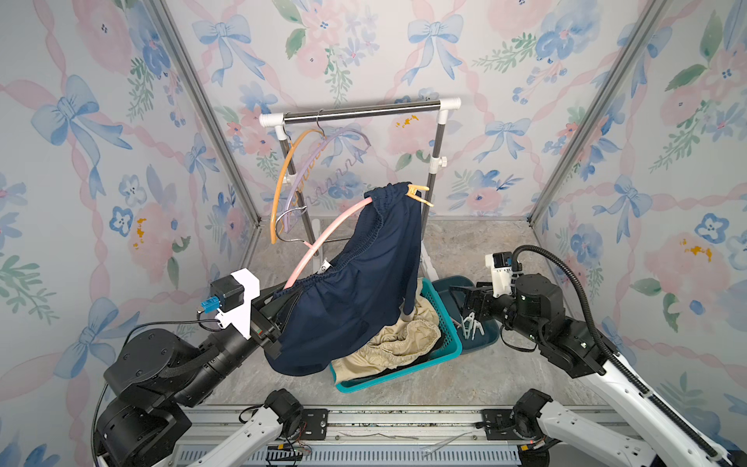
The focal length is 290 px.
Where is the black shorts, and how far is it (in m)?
(439, 346), 0.815 m
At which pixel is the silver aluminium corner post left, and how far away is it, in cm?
(223, 143), 97.3 cm
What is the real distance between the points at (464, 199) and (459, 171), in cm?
15.0
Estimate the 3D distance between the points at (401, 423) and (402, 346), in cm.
21.5
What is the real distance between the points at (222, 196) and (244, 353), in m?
0.804
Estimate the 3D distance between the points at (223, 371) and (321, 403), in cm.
49.8
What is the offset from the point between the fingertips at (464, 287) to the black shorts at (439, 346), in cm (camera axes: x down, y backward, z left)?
18.1, -11.7, 3.4
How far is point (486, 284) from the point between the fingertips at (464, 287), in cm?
5.3
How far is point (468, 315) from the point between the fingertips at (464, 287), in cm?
9.4
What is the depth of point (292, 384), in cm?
82.4
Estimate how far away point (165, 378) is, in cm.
30.4
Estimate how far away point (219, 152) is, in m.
0.983
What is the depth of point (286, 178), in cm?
77.1
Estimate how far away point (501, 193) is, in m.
1.176
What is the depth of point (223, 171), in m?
1.036
